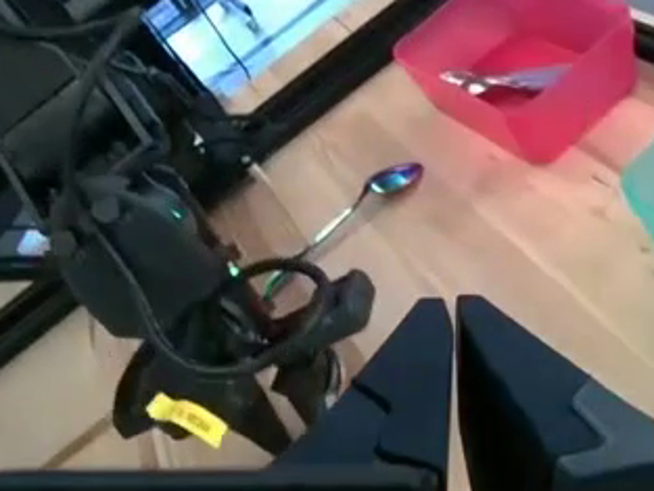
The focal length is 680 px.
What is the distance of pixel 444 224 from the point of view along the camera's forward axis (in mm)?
529

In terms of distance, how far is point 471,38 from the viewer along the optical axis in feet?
2.039

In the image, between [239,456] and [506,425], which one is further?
[239,456]

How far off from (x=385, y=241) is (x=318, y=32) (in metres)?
0.410

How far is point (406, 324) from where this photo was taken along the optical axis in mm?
92

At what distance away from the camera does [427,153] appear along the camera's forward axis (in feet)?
1.944

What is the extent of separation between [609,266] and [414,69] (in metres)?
0.241

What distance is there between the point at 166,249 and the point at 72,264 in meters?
0.043

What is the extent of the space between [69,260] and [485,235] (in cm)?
29.4

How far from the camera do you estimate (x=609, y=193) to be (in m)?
0.461

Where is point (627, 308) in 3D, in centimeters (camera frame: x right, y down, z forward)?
(18.4, 3.8, 40.1)

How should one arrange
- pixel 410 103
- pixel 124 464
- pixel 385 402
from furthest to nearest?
1. pixel 410 103
2. pixel 124 464
3. pixel 385 402

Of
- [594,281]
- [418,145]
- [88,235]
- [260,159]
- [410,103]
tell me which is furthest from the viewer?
[260,159]

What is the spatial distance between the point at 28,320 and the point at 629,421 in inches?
30.15

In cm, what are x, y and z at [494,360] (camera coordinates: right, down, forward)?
(2.0, 1.4, 8.0)

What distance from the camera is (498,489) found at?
0.076m

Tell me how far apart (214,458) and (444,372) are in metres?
0.465

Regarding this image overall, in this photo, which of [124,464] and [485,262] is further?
[124,464]

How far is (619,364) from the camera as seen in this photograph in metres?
0.383

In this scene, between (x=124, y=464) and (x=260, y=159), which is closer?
(x=124, y=464)

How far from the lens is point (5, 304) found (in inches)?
31.39

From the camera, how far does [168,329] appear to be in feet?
1.130

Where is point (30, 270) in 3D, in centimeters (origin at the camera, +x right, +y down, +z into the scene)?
(-29.2, 2.4, 69.9)
